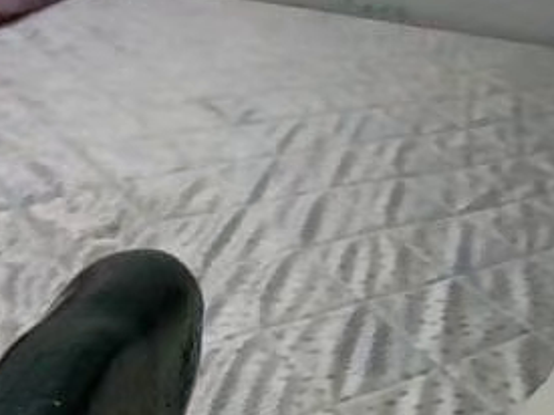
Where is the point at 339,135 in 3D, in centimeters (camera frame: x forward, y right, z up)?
(98.0, 7.5, 8.3)

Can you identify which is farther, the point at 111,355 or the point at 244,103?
the point at 244,103

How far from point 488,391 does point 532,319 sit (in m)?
0.11

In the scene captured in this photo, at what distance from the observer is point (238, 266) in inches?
27.92

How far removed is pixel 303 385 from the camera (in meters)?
0.57

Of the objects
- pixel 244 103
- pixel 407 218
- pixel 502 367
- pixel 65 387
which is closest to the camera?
pixel 65 387

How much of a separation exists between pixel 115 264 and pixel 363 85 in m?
1.08

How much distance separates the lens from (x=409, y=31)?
4.651ft

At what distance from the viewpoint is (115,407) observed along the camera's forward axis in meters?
0.08

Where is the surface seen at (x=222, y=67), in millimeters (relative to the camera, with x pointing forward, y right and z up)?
(1178, -71, 192)

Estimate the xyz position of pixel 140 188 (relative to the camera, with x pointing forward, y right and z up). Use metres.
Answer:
(0.835, -0.130, 0.017)

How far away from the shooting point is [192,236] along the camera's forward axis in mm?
753

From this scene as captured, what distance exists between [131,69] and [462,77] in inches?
18.48

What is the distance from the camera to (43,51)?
3.894ft

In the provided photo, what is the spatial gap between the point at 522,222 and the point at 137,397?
30.54 inches

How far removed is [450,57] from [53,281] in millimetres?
824

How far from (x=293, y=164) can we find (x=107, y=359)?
2.716 feet

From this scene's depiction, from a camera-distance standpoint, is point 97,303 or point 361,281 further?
point 361,281

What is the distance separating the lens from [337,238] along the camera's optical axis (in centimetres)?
76.1

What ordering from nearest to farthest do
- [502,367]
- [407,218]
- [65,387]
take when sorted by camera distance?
[65,387]
[502,367]
[407,218]

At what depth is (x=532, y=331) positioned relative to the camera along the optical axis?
0.64 metres

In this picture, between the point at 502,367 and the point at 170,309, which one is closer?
the point at 170,309

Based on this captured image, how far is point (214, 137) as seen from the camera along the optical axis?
3.119 feet
